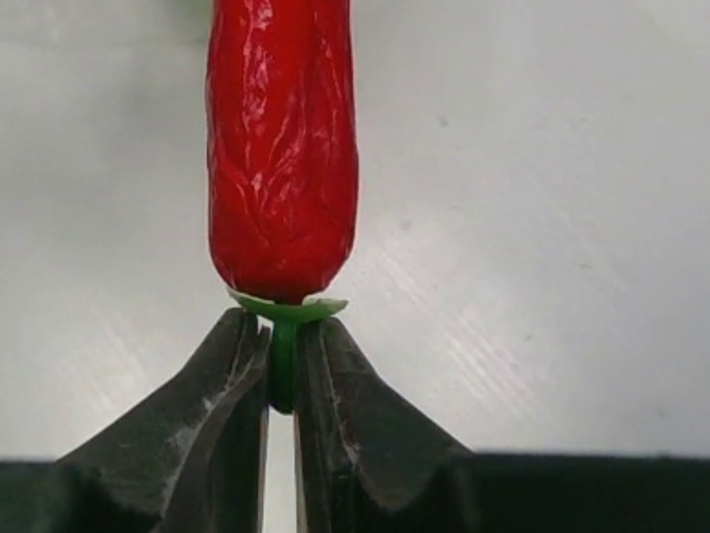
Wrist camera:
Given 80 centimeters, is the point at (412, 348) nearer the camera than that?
Yep
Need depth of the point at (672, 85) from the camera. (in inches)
16.9 inches
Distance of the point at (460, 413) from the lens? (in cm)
39.5 centimeters
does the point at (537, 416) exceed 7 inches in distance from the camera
Yep
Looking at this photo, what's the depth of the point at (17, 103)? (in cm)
46.9 centimeters
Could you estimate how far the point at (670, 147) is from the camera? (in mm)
419 millimeters
